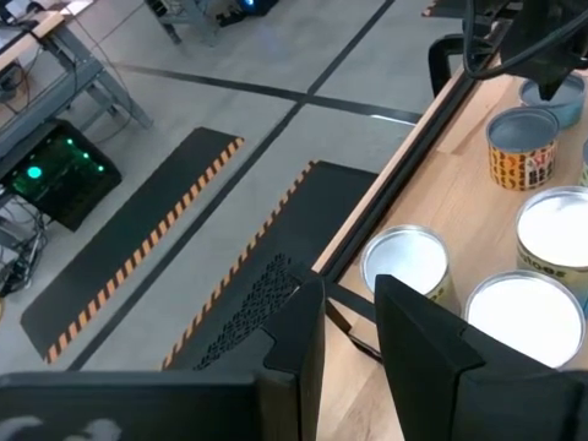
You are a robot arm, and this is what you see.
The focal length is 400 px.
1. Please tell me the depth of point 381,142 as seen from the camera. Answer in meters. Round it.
approx. 1.81 m
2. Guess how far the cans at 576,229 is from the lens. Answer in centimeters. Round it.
approx. 27 cm
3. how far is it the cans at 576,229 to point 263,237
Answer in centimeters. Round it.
approx. 151 cm
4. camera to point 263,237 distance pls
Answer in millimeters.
approx. 1739 mm
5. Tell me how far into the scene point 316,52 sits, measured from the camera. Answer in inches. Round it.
approx. 100 in
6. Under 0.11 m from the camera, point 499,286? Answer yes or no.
no
